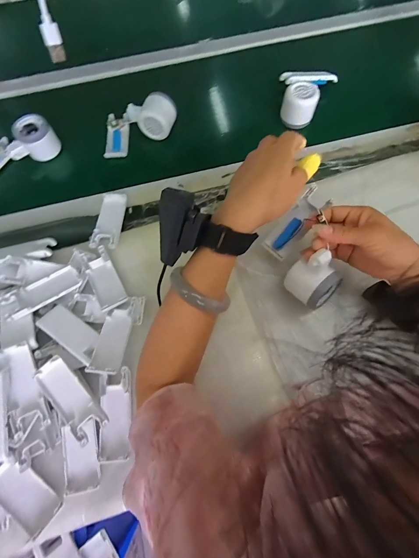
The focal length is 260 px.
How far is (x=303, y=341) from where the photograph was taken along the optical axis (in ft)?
1.210

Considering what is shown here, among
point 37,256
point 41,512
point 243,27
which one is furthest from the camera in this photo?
point 243,27

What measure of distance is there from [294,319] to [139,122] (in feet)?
1.405

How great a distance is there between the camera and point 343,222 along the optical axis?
0.337m

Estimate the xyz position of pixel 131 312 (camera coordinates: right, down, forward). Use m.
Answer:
(-0.106, 0.046, 0.359)

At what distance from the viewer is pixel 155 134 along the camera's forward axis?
478 millimetres

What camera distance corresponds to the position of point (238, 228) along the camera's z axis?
0.260 metres

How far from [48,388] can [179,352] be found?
166 millimetres

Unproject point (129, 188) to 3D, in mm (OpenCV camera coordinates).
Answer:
(-135, -153, 449)

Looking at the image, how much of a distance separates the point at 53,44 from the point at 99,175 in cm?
32.0

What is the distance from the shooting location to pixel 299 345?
0.367 meters

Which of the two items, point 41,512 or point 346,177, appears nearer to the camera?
point 41,512

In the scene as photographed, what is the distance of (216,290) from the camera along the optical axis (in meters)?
0.295

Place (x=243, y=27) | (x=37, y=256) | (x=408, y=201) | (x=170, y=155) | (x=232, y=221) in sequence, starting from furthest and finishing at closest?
(x=243, y=27), (x=170, y=155), (x=408, y=201), (x=37, y=256), (x=232, y=221)

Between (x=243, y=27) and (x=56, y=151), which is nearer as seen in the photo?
(x=56, y=151)

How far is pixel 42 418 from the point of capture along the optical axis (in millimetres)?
313

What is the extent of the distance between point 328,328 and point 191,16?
3.020 ft

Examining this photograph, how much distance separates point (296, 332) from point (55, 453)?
336 mm

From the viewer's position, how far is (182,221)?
24.2 centimetres

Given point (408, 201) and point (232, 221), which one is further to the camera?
point (408, 201)

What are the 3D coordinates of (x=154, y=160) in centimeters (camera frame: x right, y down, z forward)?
(-11.8, -25.3, 56.3)

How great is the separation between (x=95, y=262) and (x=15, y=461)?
256 mm

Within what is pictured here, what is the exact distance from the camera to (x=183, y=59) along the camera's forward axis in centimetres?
58.8
